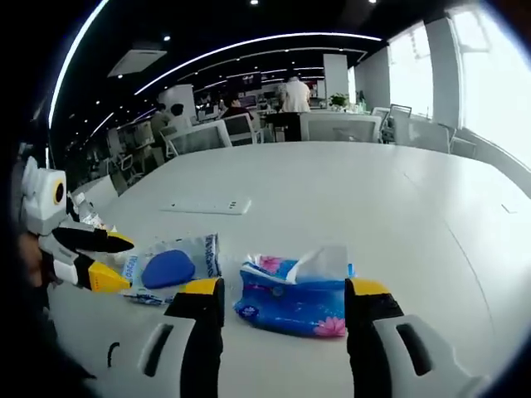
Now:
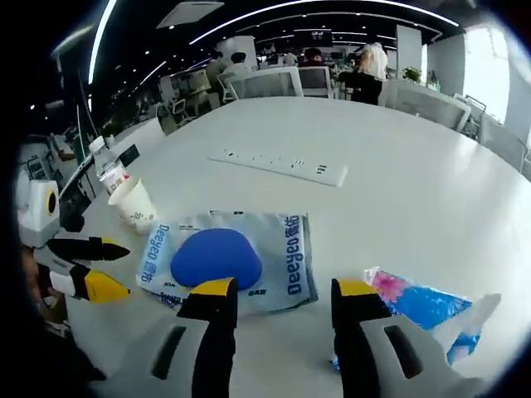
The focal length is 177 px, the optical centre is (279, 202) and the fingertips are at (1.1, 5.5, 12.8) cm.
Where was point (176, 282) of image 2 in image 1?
[145, 287]
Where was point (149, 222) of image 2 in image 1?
[123, 255]
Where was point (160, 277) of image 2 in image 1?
[135, 286]
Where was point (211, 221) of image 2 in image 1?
[164, 248]
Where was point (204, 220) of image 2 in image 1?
[159, 248]
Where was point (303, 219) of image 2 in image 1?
[215, 236]
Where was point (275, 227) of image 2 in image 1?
[200, 244]
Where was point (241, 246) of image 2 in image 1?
[182, 258]
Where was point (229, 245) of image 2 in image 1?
[176, 259]
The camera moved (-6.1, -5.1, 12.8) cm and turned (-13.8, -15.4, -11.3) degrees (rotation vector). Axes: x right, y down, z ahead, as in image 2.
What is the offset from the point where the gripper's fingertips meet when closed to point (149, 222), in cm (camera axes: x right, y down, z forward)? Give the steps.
In image 1: (123, 255)
Lens distortion: too large to triangulate
Depth ≈ 22.7 cm
Right of the camera ≈ -21.1 cm
Down from the camera ≈ 3.2 cm
Offset = (right, down, depth) - fingertips = (-21.1, 3.2, 22.7) - (1.1, 5.5, 12.8) = (-22.2, -2.3, 9.9) cm
Would closing now pinch that exact spot? no
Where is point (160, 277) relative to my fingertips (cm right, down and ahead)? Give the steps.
In image 1: (135, 286)
Lens distortion: too large to triangulate
Depth ≈ 16.9 cm
Right of the camera ≈ -15.0 cm
Down from the camera ≈ 9.4 cm
Offset = (right, down, depth) - fingertips = (-15.0, 9.4, 16.9) - (1.1, 5.5, 12.8) = (-16.1, 3.9, 4.1) cm
Would closing now pinch that exact spot? no
